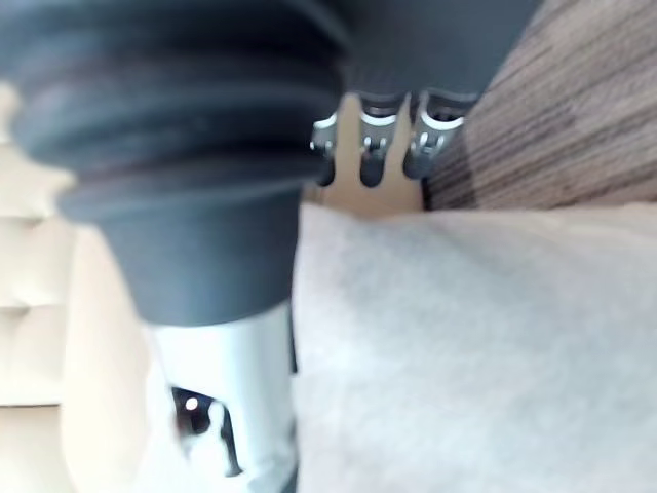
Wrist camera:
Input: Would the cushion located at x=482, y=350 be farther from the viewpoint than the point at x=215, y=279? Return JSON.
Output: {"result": true}
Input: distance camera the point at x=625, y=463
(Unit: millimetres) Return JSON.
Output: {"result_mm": 106}
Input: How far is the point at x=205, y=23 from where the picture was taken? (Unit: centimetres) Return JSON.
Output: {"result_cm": 5}
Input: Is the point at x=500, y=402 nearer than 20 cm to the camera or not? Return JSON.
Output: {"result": true}
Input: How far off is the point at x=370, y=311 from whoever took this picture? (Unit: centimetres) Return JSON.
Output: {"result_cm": 14}
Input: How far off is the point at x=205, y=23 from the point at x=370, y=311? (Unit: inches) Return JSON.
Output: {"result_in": 5}
